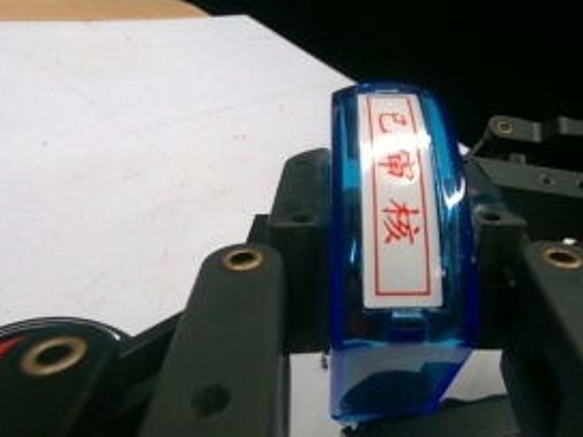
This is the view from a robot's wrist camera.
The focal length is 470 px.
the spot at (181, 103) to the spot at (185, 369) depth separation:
29 cm
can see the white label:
Yes
